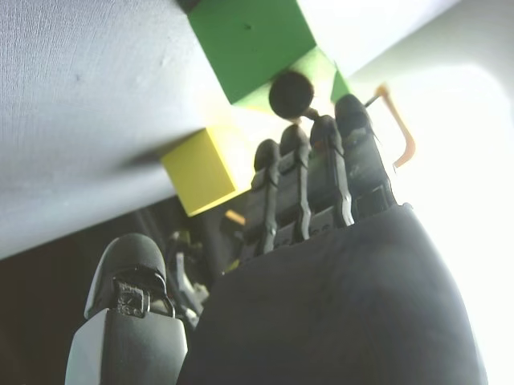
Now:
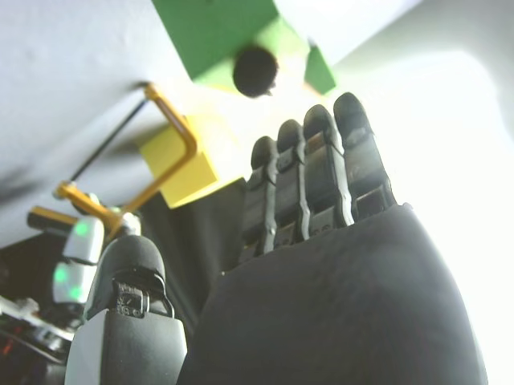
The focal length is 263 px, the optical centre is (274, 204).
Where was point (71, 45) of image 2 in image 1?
[113, 67]
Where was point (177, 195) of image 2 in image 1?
[196, 203]
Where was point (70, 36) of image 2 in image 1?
[114, 60]
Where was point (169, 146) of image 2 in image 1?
[190, 156]
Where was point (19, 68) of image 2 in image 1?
[64, 89]
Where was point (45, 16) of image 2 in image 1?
[95, 43]
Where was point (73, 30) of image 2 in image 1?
[118, 55]
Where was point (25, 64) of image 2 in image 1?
[70, 85]
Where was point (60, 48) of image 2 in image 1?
[104, 70]
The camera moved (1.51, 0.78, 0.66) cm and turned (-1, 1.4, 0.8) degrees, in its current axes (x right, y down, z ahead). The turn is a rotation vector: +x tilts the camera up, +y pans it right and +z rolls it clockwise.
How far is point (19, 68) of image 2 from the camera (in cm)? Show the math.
Same point in image 1: (64, 89)
Lens distortion: too large to triangulate
Depth: about 15.3 cm
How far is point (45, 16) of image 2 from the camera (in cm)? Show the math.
Same point in image 1: (95, 43)
Lens distortion: too large to triangulate
Depth: about 12.8 cm
